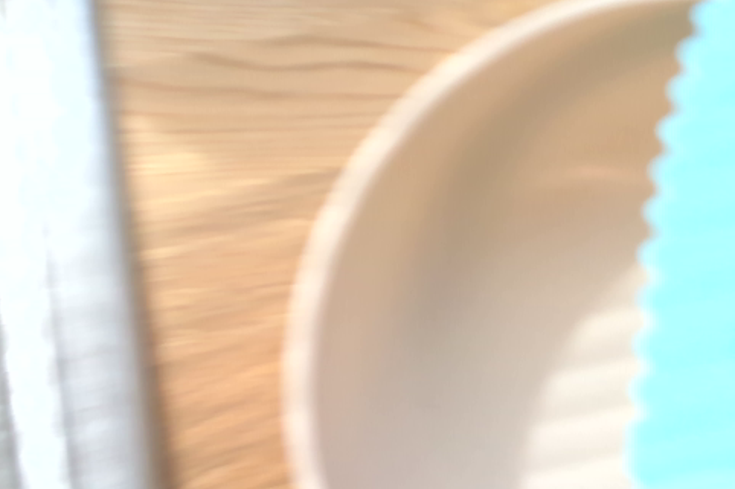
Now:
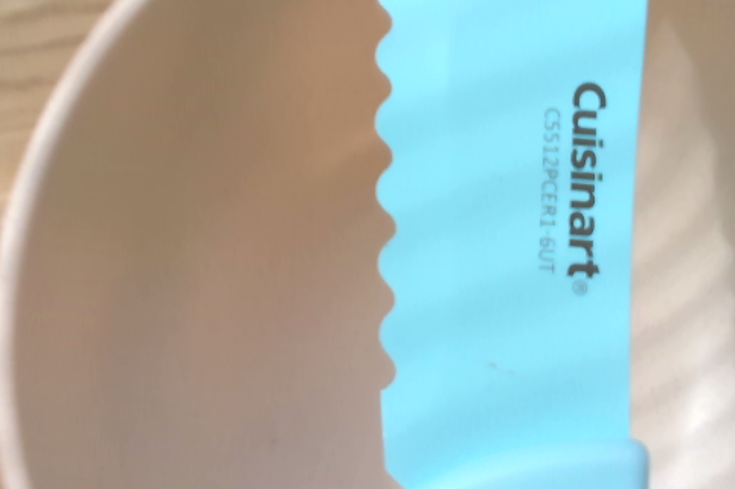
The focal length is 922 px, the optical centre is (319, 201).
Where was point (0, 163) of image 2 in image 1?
[243, 159]
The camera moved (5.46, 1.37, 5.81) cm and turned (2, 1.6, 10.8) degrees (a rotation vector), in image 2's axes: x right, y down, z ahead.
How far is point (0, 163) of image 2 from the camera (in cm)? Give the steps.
In image 1: (243, 159)
Lens distortion: small
With the camera's turn undone = (243, 159) rotated by (-2, -1.6, -10.8) degrees = (214, 208)
Parallax in x = 214 - 0 = 214 px
Pixels from centre = 214 - 319 = -105 px
Depth = (focal length * move right - pixels from centre * move ahead) / parallax = (922 * 5.46 - (-105) * 5.81) / 214 = (5034.12 - (-610.05)) / 214 = 5644.17 / 214 = 26.4 cm
